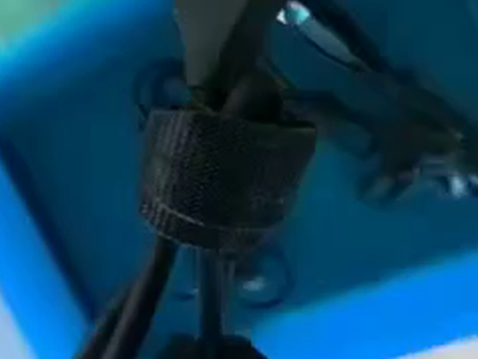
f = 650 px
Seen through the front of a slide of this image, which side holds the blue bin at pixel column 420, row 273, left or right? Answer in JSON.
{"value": "right"}

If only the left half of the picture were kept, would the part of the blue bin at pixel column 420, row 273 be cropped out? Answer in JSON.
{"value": "yes"}

